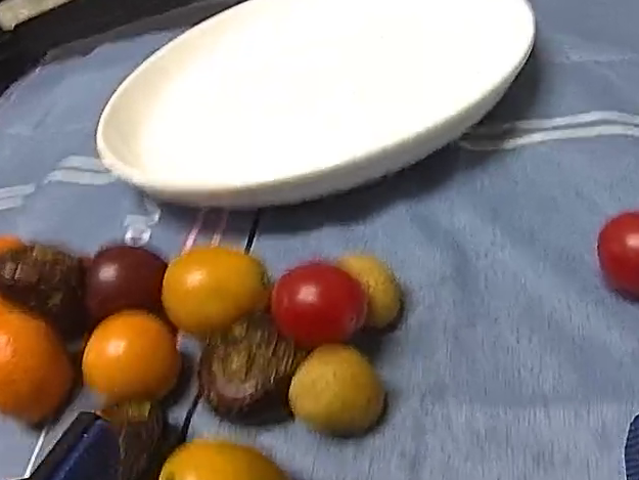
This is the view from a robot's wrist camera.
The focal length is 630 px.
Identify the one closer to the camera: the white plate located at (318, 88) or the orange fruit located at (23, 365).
The orange fruit.
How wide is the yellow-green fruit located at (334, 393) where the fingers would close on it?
2.9 cm.
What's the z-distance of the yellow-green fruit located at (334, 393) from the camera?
18.6 cm.
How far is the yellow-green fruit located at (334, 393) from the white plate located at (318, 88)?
23.2 cm.
